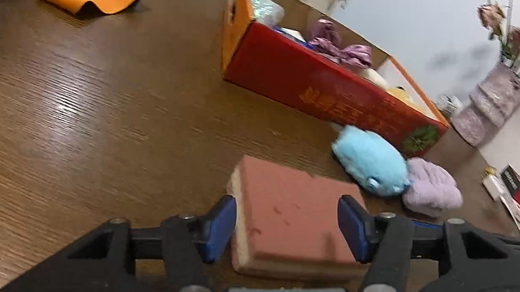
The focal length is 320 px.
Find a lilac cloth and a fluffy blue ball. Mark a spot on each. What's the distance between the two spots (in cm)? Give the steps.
Lilac cloth: at (432, 192), depth ≈ 29.9 cm
Fluffy blue ball: at (368, 158), depth ≈ 29.5 cm
Gap across the image ≈ 8.1 cm
Depth gap = 29.9 − 29.5 = 0.4 cm
Total distance = √(gap across the image² + depth gap²) = √(8.1² + 0.4²) = 8.1 cm
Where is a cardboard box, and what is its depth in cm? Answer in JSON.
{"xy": [260, 59], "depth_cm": 30.2}
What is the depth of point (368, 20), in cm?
160.8
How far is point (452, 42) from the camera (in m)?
1.049
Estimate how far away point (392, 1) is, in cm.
146.9
